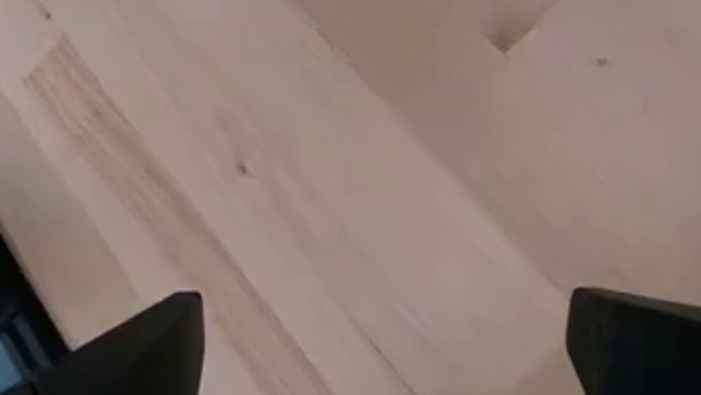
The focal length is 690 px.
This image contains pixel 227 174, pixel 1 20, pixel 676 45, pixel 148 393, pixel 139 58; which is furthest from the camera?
pixel 1 20

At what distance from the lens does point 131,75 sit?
335 millimetres

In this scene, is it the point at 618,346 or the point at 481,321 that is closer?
the point at 618,346

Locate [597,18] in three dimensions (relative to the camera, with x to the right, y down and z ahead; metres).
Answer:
(0.092, -0.067, 0.264)

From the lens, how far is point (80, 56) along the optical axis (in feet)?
1.140

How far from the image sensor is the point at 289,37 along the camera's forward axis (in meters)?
0.307

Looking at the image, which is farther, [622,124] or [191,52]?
[191,52]

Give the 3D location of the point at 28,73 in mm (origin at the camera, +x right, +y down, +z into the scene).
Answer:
(-168, -65, 358)

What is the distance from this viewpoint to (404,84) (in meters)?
0.287

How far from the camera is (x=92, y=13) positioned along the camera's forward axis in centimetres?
34.8

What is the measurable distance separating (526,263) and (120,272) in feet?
0.608

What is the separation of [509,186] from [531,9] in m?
0.070

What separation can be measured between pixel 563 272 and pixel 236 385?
14.4cm

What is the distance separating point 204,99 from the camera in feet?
1.047

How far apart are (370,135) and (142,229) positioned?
0.389 ft

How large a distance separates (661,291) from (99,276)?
0.244m

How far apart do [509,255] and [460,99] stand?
0.064m

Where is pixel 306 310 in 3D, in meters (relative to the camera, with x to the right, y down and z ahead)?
(-0.018, 0.047, 0.290)

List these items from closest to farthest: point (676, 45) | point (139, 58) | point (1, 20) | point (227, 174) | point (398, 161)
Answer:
point (676, 45) < point (398, 161) < point (227, 174) < point (139, 58) < point (1, 20)

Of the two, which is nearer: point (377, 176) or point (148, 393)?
point (148, 393)

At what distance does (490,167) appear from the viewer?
0.889 feet

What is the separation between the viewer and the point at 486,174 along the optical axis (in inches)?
10.68

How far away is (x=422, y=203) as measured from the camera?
279 millimetres
